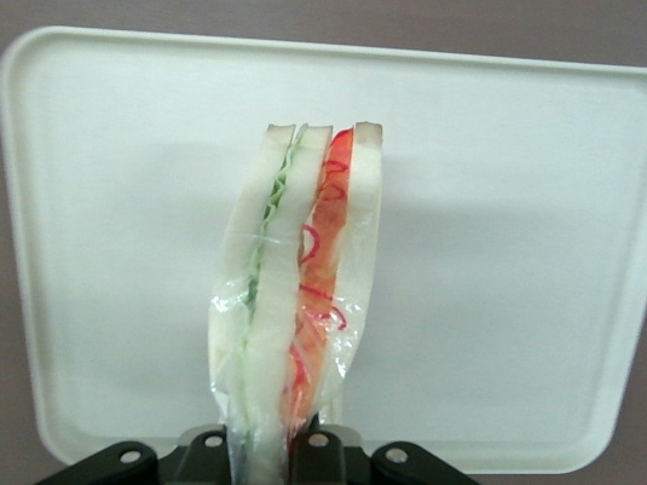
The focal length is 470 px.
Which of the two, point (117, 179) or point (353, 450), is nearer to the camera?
point (353, 450)

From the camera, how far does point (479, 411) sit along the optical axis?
1.051 feet

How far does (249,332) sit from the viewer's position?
127mm

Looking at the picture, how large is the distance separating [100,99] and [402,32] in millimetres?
167

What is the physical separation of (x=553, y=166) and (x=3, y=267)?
331 mm

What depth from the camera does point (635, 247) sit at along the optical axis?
0.976 ft

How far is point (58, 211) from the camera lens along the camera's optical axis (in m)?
0.266

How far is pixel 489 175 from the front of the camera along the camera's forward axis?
279 mm

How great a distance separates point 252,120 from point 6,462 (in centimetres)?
27.9

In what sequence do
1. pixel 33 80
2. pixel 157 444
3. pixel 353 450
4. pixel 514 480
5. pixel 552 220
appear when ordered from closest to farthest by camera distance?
1. pixel 353 450
2. pixel 33 80
3. pixel 552 220
4. pixel 157 444
5. pixel 514 480

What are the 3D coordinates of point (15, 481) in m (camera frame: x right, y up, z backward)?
(-0.210, -0.163, -0.309)

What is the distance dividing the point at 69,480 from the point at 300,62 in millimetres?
221

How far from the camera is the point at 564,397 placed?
0.322 m

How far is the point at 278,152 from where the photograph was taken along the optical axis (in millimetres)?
179

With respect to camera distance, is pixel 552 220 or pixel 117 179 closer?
pixel 117 179

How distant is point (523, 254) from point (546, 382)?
9.5 centimetres

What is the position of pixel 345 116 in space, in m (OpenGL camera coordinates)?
(0.012, 0.070, -0.264)

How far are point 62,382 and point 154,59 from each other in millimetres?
206

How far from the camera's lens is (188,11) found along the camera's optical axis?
0.246 meters

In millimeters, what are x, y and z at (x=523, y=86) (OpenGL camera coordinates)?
(112, 88, -267)

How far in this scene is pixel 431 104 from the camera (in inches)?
10.48

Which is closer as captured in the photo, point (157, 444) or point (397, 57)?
point (397, 57)

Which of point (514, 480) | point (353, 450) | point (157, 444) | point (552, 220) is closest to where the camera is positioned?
point (353, 450)
